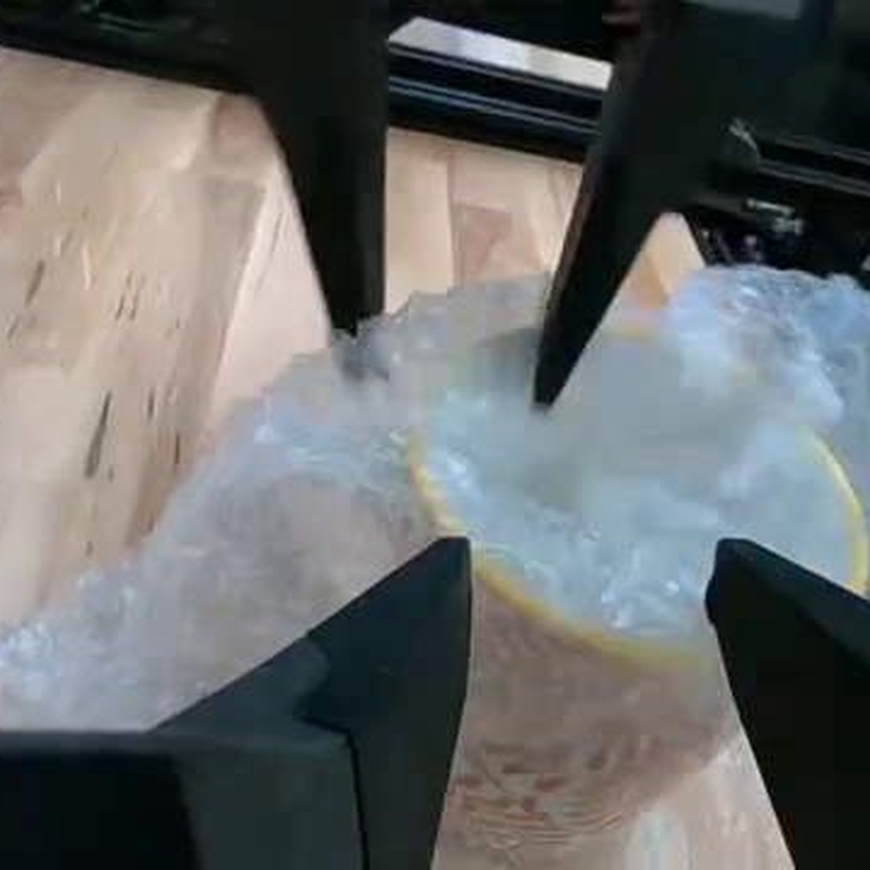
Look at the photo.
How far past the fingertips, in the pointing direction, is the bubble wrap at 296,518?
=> 3.0 centimeters
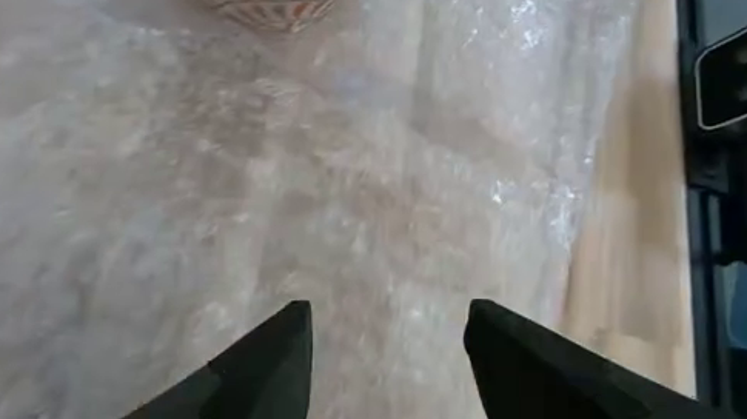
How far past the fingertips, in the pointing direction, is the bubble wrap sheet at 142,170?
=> 6.0 centimeters
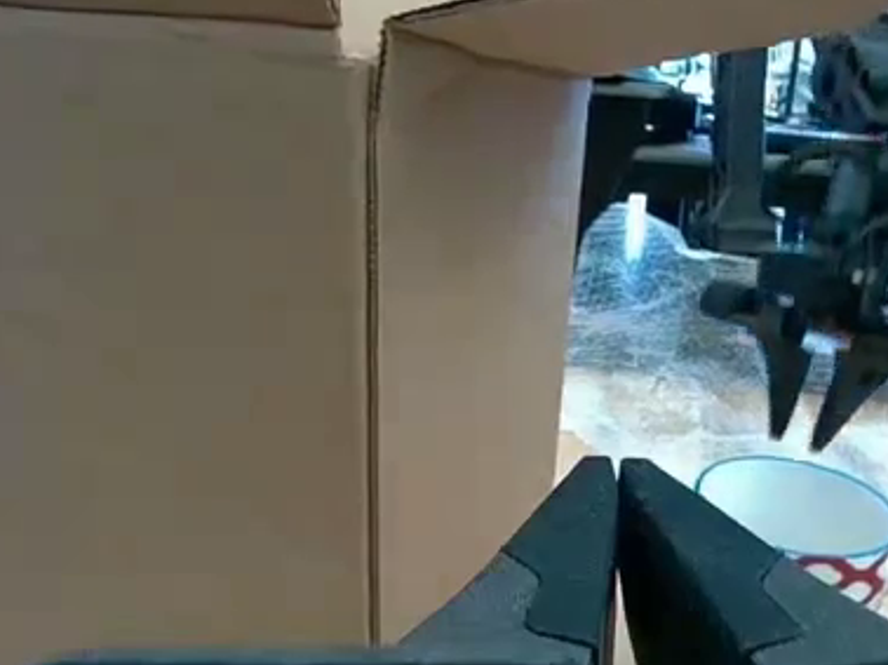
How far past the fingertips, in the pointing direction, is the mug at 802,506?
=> 20.3 centimeters
